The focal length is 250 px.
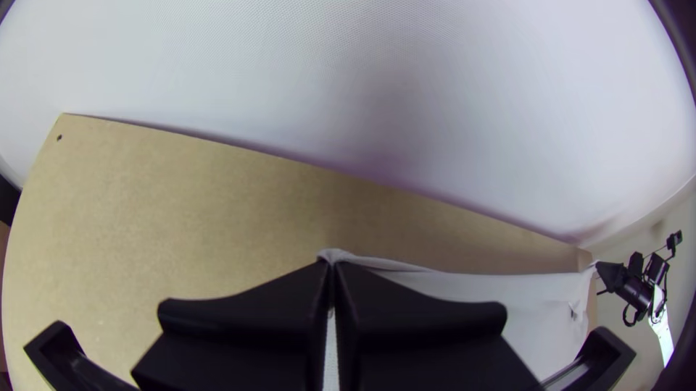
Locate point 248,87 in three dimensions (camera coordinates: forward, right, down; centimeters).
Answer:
(13.6, -5.1, -6.7)

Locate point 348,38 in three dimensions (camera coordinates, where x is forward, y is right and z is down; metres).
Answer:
(0.106, 0.008, -0.080)

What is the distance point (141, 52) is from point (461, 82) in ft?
0.64

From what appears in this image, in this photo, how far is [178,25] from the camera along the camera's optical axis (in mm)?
89

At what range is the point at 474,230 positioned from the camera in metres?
0.23

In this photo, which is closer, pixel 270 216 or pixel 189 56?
pixel 189 56

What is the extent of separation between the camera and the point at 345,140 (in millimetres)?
181

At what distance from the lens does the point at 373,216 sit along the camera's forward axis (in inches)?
7.55

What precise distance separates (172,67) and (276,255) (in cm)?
13.7

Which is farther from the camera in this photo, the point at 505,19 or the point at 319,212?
the point at 319,212

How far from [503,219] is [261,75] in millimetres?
329

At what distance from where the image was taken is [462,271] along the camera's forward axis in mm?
205

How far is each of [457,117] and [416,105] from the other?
0.106ft

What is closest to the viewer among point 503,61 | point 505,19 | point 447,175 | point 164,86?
point 505,19

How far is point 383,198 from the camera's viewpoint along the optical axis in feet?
0.67

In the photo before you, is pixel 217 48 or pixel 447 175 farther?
pixel 447 175

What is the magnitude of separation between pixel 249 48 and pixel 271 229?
4.36 inches

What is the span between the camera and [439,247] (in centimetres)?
20.4

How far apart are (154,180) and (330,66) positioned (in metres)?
0.14

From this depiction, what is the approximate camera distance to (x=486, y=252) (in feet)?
0.74

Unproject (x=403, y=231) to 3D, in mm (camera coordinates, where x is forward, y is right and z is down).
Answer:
(197, 58, 27)

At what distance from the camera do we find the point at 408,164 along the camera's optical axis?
20.3cm

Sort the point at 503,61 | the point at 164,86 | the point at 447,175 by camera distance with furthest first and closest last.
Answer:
the point at 447,175, the point at 164,86, the point at 503,61
